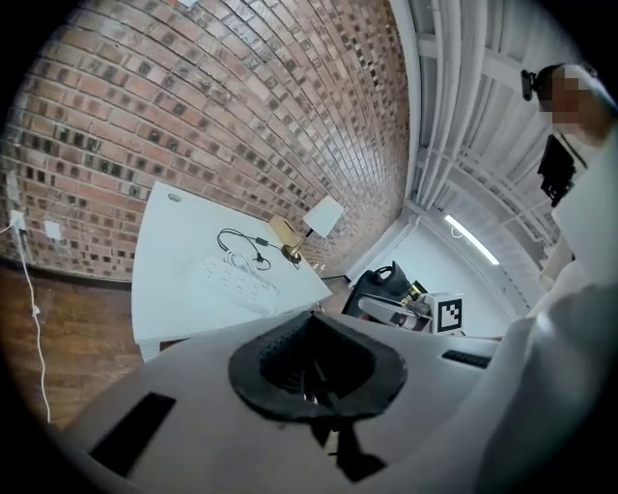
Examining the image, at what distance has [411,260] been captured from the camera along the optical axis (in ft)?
10.171

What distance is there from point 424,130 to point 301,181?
2200mm

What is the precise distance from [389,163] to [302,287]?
5.329 feet

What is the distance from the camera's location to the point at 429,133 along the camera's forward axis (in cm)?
147.1

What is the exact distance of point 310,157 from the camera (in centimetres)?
80.8

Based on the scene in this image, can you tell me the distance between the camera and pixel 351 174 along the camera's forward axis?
1.154m

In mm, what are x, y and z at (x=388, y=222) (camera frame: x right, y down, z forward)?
(1862, -458, 3210)

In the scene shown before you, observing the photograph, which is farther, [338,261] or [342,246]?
[338,261]

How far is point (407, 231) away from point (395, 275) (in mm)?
3255

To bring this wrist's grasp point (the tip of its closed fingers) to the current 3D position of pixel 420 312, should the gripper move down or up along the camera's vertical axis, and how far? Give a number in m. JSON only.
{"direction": "down", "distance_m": 0.071}

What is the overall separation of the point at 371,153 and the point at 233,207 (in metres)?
1.181

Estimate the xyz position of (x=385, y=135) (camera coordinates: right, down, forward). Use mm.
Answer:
(672, -947, 1045)

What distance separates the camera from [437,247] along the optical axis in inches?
112.39

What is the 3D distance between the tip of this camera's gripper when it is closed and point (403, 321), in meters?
0.194

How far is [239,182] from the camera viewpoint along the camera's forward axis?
2.176 feet

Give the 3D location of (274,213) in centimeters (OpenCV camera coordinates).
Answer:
(-23.8, -18.8, 95.4)

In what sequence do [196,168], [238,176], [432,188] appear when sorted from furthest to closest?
[432,188]
[238,176]
[196,168]

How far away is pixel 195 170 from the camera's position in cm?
48.7

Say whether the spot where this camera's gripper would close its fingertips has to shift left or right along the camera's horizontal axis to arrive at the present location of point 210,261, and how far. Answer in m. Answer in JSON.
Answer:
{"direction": "left", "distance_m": 0.267}

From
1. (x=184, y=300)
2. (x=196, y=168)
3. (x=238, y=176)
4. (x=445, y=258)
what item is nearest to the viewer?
(x=184, y=300)

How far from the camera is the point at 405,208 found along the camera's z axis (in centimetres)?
314.3

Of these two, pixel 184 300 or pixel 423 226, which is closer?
pixel 184 300

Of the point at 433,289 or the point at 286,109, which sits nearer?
the point at 286,109

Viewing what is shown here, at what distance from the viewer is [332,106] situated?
62.9 centimetres

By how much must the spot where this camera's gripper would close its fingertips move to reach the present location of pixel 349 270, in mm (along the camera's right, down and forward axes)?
(1039, 732, 3710)

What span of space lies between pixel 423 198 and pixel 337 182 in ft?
7.696

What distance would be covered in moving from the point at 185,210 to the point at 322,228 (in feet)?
1.910
